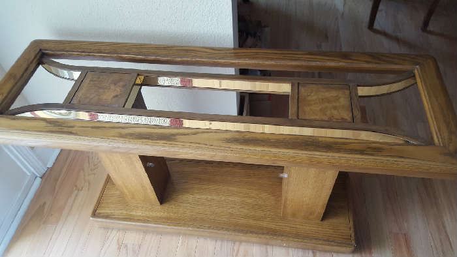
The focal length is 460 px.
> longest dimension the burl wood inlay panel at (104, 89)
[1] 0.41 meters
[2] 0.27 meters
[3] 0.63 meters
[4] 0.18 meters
[4] 0.18 meters
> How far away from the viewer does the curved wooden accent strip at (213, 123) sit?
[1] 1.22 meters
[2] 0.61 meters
[1] 1.22 meters
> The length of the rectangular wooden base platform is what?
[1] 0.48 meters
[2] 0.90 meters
[2] 0.90 meters
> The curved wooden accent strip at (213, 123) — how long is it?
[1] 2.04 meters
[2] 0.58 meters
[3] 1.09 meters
[3] 1.09 meters
